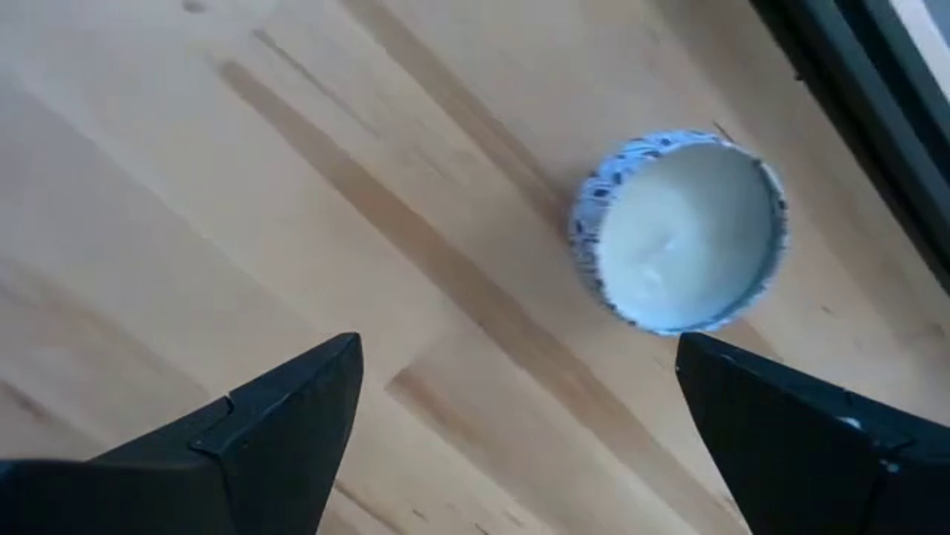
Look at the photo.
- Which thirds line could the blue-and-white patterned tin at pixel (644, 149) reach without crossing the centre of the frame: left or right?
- right
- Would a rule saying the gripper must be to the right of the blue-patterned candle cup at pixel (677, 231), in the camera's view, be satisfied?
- no
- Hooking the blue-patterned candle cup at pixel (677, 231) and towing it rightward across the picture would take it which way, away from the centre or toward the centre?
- away from the centre
